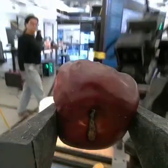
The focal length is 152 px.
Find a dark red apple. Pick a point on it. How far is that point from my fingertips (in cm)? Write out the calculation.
Where the fingertips would meet: at (93, 111), depth ~ 11.0 cm
Dark red apple: at (95, 94), depth ~ 8.5 cm
Ahead = object depth - fingertip depth = 8.5 - 11.0 = -2.5 cm
Right of the fingertips ~ -0.1 cm
Down from the fingertips ~ -1.4 cm
Distance = sqrt(ahead**2 + right**2 + down**2) = sqrt((-2.5)**2 + (-0.1)**2 + (-1.4)**2) = 2.9 cm
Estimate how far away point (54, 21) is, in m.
5.174
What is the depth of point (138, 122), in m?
0.090
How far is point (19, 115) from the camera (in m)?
2.541
